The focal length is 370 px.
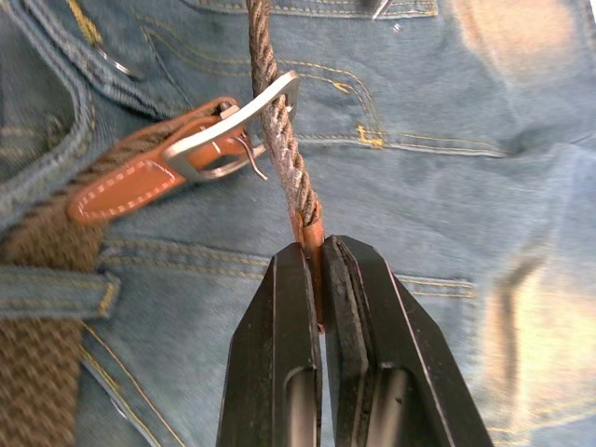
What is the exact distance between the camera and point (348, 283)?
0.242ft

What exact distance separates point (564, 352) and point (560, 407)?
0.039 meters

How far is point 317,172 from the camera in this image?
0.618ft

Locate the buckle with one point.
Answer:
(234, 130)

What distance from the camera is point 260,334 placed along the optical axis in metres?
0.064

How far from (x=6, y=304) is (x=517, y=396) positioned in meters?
0.281

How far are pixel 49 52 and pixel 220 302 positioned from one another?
0.115 meters

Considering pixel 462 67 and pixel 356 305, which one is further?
pixel 462 67

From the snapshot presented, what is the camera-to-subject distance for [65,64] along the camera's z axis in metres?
0.132

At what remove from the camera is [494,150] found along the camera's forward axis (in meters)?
0.254

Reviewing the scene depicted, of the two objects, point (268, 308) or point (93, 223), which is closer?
point (268, 308)

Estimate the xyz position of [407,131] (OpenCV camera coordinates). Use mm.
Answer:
(67, -54, 224)

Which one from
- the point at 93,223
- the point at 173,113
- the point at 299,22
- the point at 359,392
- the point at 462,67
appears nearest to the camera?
the point at 359,392

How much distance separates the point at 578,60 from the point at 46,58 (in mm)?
418

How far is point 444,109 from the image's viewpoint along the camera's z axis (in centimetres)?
24.2

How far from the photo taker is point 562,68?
0.324 m

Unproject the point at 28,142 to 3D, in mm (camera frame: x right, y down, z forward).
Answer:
(-98, -28, 130)

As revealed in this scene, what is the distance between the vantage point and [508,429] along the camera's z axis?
0.228 m
